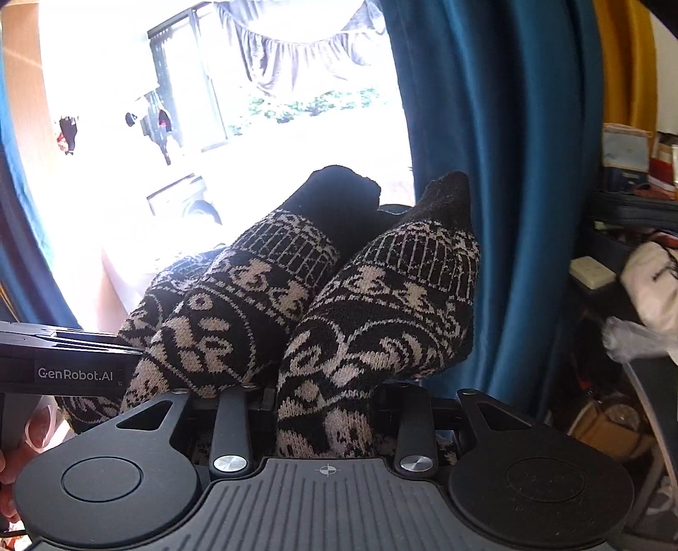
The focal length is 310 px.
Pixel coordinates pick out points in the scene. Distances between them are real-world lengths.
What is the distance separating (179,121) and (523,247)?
2419 millimetres

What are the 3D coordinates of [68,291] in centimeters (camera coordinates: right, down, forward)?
(-116.6, -1.3, 110.7)

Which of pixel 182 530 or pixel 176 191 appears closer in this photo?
pixel 182 530

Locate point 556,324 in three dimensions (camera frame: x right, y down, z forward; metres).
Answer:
(0.451, 0.058, 0.495)

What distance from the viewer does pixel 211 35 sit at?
140.2cm

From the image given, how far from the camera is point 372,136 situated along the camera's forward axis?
187.1 cm

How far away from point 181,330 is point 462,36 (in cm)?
51.1

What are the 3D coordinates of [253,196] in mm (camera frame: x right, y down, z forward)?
(-520, -724, 2250)

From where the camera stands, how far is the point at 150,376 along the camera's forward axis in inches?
3.59

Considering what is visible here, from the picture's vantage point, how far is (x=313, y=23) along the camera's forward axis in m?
1.277

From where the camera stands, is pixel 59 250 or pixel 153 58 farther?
pixel 153 58

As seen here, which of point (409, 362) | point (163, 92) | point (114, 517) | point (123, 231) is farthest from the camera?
point (163, 92)

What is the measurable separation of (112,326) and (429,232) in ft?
5.475

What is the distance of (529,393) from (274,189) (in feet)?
6.726

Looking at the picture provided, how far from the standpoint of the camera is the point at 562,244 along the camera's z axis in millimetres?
414

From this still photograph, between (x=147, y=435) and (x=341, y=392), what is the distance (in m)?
0.052

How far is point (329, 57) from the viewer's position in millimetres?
1400

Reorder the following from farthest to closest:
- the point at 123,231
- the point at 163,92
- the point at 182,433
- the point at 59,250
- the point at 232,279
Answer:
the point at 163,92 > the point at 123,231 > the point at 59,250 > the point at 232,279 > the point at 182,433

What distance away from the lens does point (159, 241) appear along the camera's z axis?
1.694m

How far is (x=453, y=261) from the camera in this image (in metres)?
0.117

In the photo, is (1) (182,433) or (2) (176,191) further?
(2) (176,191)

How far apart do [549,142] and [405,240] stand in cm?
42.6

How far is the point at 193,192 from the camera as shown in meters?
2.131
